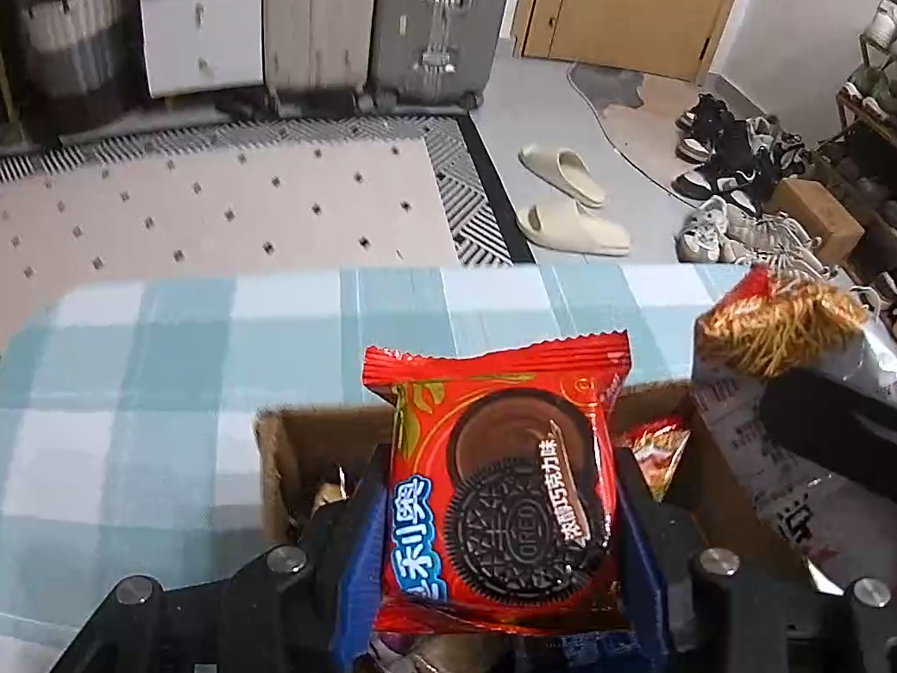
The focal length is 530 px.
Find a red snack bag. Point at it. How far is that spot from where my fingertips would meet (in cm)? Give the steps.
Where the fingertips would meet: at (505, 464), depth ≈ 13.1 cm
Red snack bag: at (501, 475), depth ≈ 10.3 cm
Ahead = object depth - fingertip depth = 10.3 - 13.1 = -2.8 cm
Right of the fingertips ≈ -0.1 cm
Down from the fingertips ≈ -0.5 cm
Total distance = √(ahead² + right² + down²) = √((-2.8)² + (-0.1)² + (-0.5)²) = 2.8 cm
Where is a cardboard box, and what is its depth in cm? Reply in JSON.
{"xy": [803, 199], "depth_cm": 152.2}
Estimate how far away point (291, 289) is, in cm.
42.1
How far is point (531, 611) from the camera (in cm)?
9.1
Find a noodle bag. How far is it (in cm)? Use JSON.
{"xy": [861, 522], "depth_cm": 12.0}
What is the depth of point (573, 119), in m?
1.928
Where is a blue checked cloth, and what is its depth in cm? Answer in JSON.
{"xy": [113, 452], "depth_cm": 29.1}
